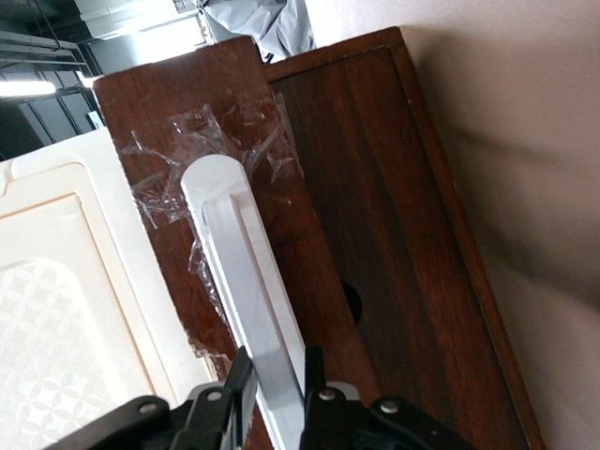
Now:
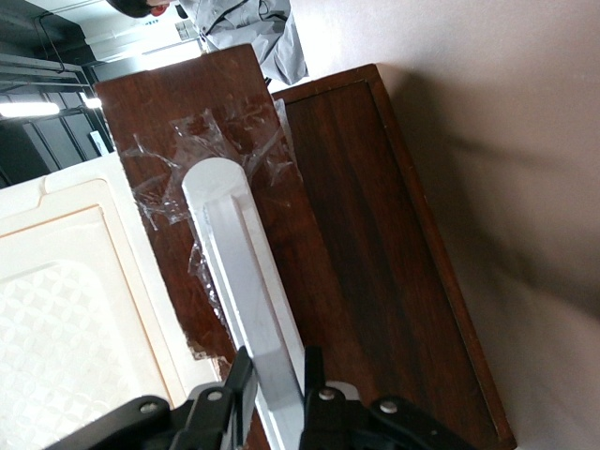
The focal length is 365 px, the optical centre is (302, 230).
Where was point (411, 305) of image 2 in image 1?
[436, 308]
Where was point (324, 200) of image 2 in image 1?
[338, 187]
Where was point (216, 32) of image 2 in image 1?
[214, 3]
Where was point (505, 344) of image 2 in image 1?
[548, 356]
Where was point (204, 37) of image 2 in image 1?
[202, 9]
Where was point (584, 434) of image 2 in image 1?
out of view
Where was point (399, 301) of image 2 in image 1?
[423, 304]
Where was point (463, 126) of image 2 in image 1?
[516, 97]
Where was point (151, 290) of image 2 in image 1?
[139, 291]
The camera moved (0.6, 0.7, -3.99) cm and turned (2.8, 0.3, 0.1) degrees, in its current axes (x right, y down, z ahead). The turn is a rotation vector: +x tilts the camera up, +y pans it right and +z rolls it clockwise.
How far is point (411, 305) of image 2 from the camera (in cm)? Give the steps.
Same point in image 1: (436, 308)
Lens distortion: small
Without the rotation = (436, 308) rotated by (-2.8, -0.3, -0.1) degrees = (436, 326)
Parallax in x = 436 - 411 = 25 px
Pixels from centre = 436 - 302 = 134 px
Depth = (focal length * move right - pixels from centre * move ahead) / parallax = (365 * 0.6 - 134 * (-3.99)) / 25 = (219 - (-534.66)) / 25 = 753.66 / 25 = 30.1 cm
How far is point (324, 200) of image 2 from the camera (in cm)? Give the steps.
Same point in image 1: (338, 187)
Lens distortion: small
Without the rotation = (338, 187) rotated by (-2.8, -0.3, -0.1) degrees = (336, 205)
Parallax in x = 336 - 324 = 12 px
Pixels from centre = 336 - 302 = 34 px
Depth = (focal length * move right - pixels from centre * move ahead) / parallax = (365 * 0.6 - 34 * (-3.99)) / 12 = (219 - (-135.66)) / 12 = 354.66 / 12 = 29.6 cm
